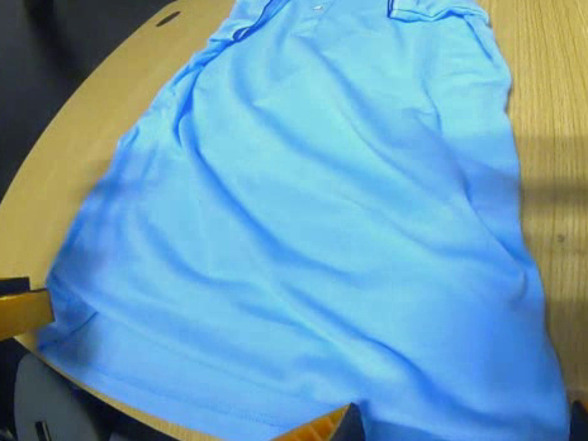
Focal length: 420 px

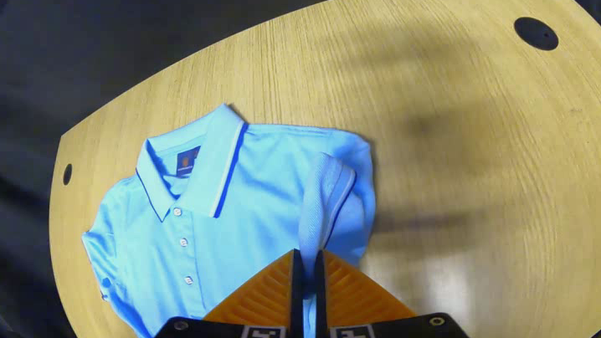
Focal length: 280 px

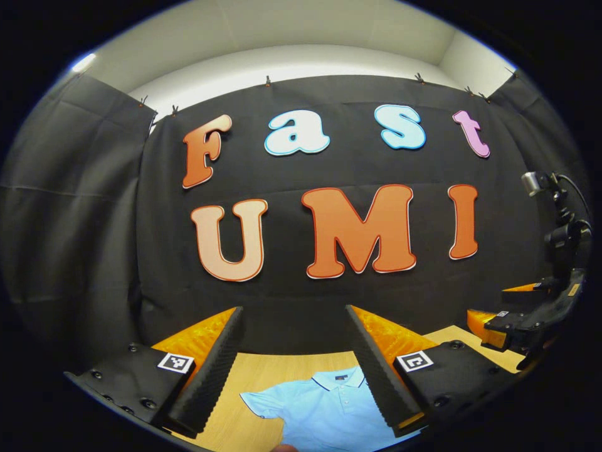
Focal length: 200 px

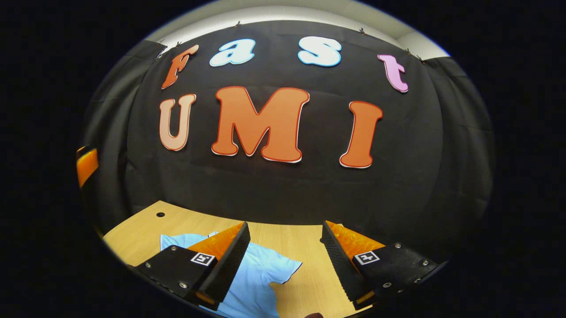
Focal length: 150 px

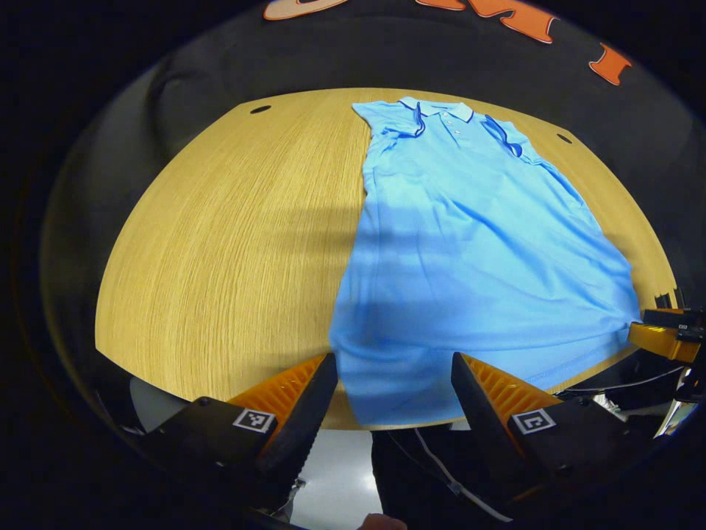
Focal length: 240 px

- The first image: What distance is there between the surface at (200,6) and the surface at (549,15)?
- 0.58 metres
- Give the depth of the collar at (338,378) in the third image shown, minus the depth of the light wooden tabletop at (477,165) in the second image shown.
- 0.27 metres
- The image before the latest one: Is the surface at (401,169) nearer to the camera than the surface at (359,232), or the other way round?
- the surface at (401,169)
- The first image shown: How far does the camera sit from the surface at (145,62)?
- 0.53 metres
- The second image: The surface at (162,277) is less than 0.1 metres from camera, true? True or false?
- false
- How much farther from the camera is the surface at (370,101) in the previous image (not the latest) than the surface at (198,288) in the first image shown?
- 0.26 metres
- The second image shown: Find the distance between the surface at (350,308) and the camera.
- 0.09 metres
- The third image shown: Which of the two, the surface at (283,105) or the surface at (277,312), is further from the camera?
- the surface at (283,105)
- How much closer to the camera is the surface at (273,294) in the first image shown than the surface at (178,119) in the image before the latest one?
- 0.30 metres
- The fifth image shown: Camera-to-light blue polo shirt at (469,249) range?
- 0.20 metres
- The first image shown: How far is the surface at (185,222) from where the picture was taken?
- 0.25 metres
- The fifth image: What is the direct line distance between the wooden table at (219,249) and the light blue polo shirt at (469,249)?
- 0.26 metres
